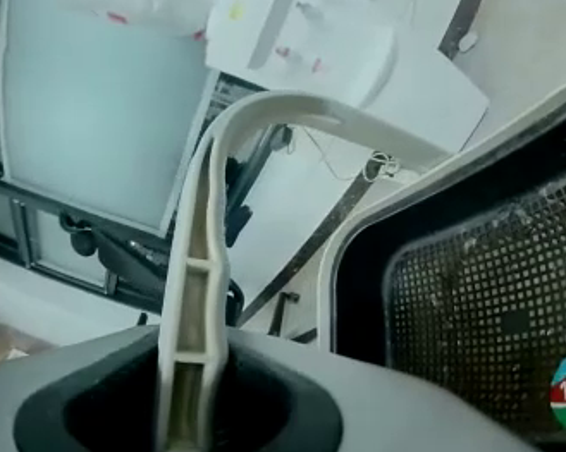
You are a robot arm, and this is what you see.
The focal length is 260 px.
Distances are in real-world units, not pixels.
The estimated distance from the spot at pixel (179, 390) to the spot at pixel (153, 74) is 128cm.
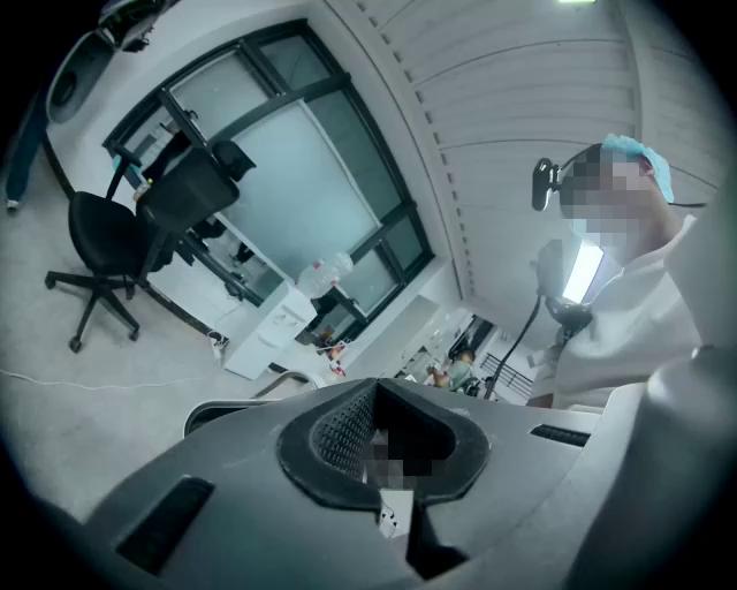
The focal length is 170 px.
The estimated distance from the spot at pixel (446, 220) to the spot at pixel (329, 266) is 165cm.
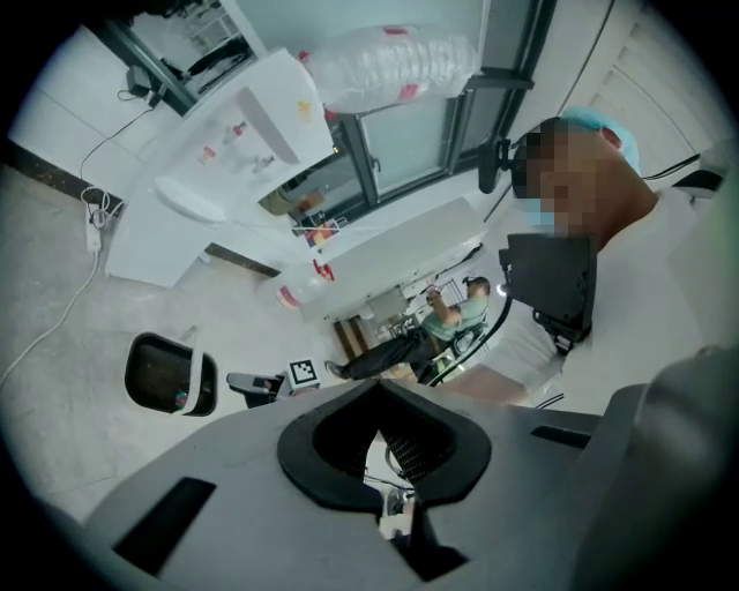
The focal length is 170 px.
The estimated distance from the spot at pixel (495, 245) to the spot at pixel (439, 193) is 177cm.
